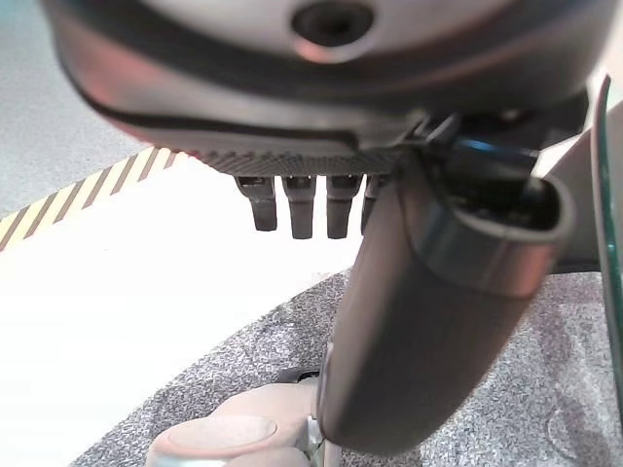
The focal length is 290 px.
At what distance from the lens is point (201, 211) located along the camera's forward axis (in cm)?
58.7

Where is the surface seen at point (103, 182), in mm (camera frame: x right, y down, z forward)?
(-482, -139, 640)

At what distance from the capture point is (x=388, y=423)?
0.064 metres

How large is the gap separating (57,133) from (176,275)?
514mm

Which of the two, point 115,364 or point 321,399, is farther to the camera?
point 115,364

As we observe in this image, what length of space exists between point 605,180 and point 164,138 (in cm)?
26.0

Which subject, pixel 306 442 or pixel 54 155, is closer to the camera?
pixel 306 442

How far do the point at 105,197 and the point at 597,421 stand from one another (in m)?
0.970

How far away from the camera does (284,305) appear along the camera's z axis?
506 millimetres

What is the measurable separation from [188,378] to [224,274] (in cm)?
17.3

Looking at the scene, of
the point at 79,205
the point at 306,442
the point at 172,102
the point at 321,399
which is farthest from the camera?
the point at 79,205

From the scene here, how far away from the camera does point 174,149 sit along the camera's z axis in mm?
76

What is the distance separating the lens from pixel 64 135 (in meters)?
0.690

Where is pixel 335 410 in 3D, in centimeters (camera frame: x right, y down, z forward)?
(0.2, 3.9, 7.0)

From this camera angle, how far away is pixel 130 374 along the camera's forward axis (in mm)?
461

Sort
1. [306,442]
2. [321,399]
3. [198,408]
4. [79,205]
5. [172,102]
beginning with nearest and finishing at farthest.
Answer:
[172,102], [321,399], [306,442], [198,408], [79,205]

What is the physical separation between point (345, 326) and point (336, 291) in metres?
0.450

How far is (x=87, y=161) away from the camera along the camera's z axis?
0.665 m

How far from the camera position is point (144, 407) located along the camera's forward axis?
442mm

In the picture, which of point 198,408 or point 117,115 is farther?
point 198,408

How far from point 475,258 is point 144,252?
620mm

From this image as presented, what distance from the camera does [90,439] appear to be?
423 millimetres

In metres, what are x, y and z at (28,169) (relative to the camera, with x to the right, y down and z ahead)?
(-0.662, -0.171, 0.649)
